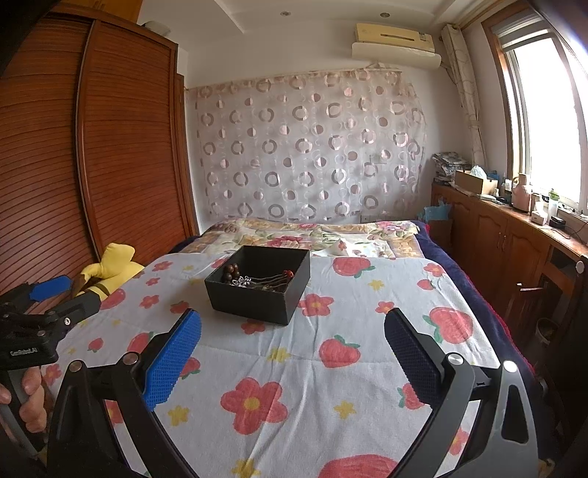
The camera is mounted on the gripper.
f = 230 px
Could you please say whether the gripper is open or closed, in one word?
Open
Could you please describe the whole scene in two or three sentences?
This is a bedroom with a large bed covered in a white spread printed with red fruit and flowers, and a dark open box holding some small items rests on it. Tall reddish-brown louvered wardrobe doors stand on the left, and a long wooden counter runs beneath a bright window on the right. A patterned curtain hangs on the back wall, with an air conditioner mounted above it.
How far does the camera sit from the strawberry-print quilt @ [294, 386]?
Estimated at 0.21 metres.
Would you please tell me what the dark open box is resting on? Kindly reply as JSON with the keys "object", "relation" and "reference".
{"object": "dark open box", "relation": "on", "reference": "bed"}
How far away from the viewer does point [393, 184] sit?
I'd estimate 1.95 metres.
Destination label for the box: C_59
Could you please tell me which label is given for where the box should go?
The label is C_59.
